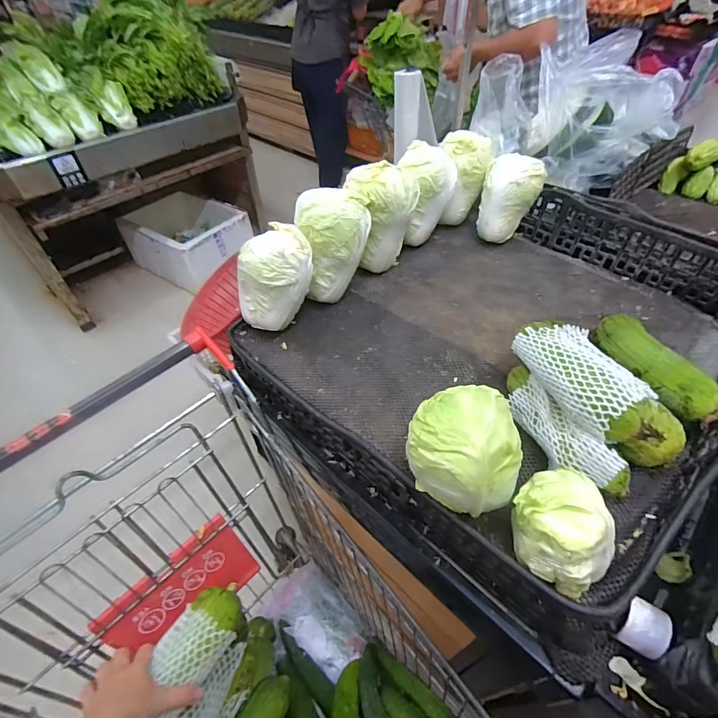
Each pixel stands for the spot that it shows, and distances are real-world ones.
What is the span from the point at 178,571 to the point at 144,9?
205.3 cm

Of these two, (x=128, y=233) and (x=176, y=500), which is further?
(x=128, y=233)

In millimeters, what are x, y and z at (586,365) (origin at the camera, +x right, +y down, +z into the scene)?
(270, 8, 479)

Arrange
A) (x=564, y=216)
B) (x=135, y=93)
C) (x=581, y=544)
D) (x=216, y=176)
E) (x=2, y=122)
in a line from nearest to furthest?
(x=581, y=544) < (x=564, y=216) < (x=2, y=122) < (x=135, y=93) < (x=216, y=176)

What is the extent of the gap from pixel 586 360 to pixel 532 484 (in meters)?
0.169

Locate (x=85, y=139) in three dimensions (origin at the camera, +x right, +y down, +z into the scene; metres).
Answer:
(-1.036, -0.832, 1.537)

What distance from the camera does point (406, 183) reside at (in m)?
0.704

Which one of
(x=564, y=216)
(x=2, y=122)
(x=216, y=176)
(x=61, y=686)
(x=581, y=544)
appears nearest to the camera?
(x=581, y=544)

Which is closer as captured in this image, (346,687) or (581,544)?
(581,544)

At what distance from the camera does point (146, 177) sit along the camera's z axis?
1.747 metres

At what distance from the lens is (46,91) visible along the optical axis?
5.152 feet

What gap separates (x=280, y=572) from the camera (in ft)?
2.679

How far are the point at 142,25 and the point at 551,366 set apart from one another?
6.738 ft

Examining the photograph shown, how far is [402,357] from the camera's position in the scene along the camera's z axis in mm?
663

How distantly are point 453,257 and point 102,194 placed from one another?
5.365 ft

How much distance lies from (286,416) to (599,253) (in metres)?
0.704

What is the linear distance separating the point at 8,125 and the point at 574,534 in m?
2.055

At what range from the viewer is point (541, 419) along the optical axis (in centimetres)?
52.2

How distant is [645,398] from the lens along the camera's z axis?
0.439m

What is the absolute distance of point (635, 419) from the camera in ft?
1.439

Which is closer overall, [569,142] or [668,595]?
[668,595]

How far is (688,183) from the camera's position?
1079mm

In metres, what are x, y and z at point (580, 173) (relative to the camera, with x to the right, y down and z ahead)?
(0.498, -0.416, 0.909)
